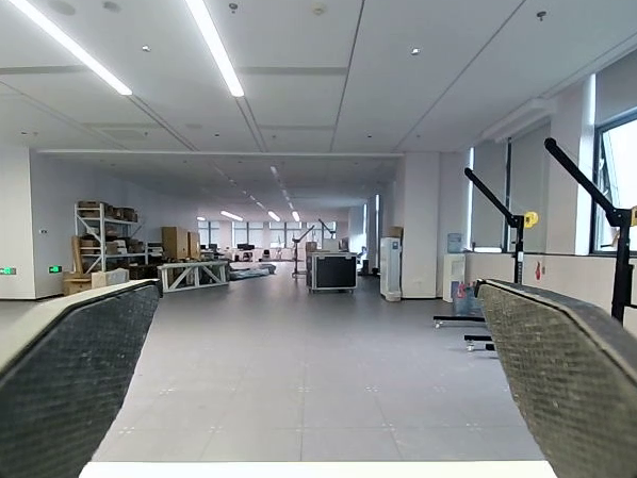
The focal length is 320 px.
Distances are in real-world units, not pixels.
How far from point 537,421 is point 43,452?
9.5cm

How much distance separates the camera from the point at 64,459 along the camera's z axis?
0.054m

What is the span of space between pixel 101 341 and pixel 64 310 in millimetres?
13

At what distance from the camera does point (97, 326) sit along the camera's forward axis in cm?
6.8

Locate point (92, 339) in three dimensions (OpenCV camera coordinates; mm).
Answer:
(-47, 21, 66)

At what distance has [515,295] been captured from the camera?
0.251ft

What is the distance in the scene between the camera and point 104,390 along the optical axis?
70 millimetres

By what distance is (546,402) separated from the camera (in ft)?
0.212

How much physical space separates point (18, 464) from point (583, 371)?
0.304 ft

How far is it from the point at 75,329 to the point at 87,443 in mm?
23

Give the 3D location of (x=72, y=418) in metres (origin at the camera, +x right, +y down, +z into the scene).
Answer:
(-0.046, 0.033, 0.058)

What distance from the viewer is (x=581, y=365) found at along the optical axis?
0.056 metres

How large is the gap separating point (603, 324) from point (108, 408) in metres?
0.103

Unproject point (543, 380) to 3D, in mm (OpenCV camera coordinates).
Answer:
(48, 30, 66)

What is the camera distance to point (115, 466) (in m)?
0.424

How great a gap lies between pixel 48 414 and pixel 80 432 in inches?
0.43

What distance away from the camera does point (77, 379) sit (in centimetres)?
6.1

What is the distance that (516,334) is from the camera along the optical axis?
0.249 ft
